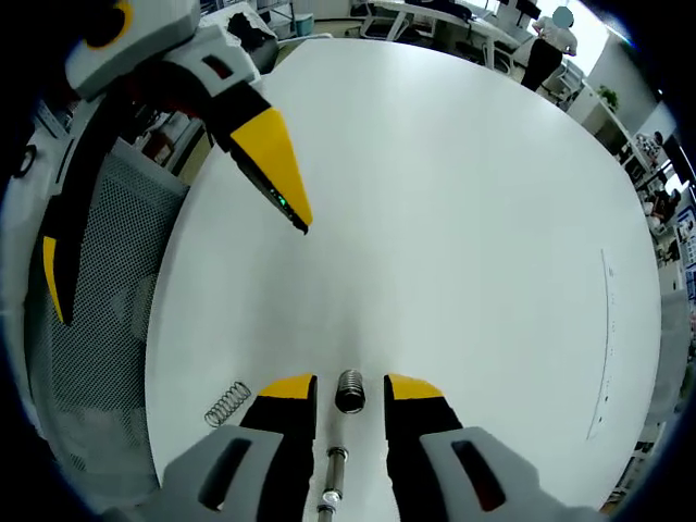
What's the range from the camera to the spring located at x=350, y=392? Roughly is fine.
~10 centimeters
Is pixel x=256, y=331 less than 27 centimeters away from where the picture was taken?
yes
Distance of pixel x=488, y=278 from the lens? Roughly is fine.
~18 centimeters
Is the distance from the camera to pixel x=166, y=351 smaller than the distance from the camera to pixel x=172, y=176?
yes
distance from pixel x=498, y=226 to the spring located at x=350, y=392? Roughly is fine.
~20 centimeters
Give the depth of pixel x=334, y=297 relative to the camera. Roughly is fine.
~17 centimeters
